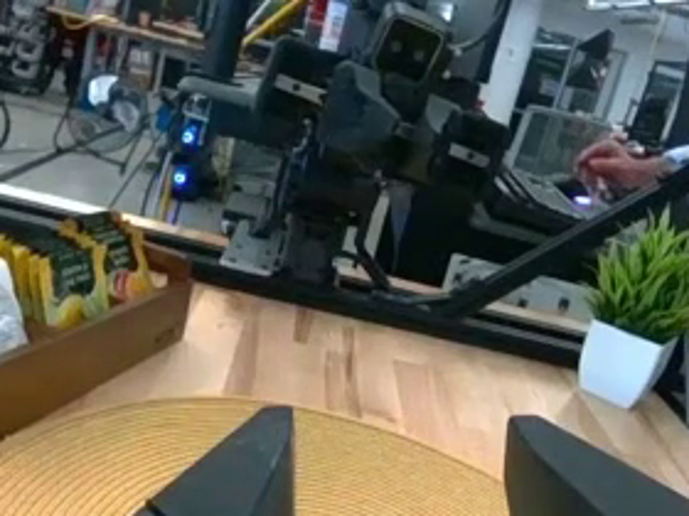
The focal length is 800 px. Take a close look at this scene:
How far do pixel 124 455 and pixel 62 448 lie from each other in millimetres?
27

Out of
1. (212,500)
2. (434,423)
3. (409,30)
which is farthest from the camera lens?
(409,30)

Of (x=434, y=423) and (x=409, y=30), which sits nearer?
(x=434, y=423)

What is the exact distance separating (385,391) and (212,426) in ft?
0.39

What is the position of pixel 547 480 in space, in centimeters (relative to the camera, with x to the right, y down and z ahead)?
(2.3, 2.5, 8.9)

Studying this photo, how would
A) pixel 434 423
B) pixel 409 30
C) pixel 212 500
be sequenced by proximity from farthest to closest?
pixel 409 30 → pixel 434 423 → pixel 212 500

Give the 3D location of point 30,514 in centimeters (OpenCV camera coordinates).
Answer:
(-12.2, 10.0, 30.2)

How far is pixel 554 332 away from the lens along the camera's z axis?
656 millimetres

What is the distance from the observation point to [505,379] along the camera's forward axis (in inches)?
21.11

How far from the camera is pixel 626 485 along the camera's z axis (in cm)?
8.1

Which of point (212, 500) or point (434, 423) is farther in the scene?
point (434, 423)

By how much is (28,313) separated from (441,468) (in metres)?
0.23

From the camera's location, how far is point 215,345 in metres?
0.47

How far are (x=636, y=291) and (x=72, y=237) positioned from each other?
1.505ft

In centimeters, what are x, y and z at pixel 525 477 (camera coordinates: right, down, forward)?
(2.2, 2.7, 9.6)

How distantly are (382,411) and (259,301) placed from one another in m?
0.15

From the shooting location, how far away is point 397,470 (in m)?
0.39

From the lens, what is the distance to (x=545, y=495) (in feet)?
0.29

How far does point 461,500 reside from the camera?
38.4 centimetres

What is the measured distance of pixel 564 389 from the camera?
553 mm

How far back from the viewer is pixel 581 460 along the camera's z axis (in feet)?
0.29

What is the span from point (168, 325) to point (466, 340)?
0.23 meters

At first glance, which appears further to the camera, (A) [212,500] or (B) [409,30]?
(B) [409,30]
